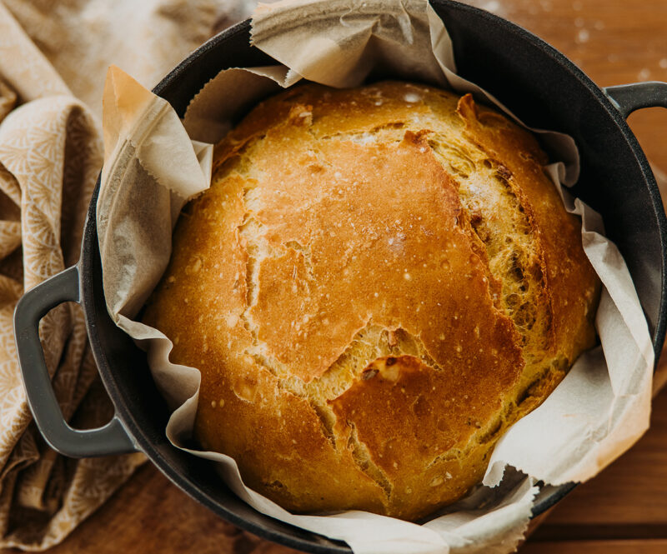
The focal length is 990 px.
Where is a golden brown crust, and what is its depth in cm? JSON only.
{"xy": [373, 295], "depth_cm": 43.0}
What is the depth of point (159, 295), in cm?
47.3
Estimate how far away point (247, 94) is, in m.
0.491
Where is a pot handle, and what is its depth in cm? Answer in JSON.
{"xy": [42, 381], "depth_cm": 43.3}
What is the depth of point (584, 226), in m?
0.474
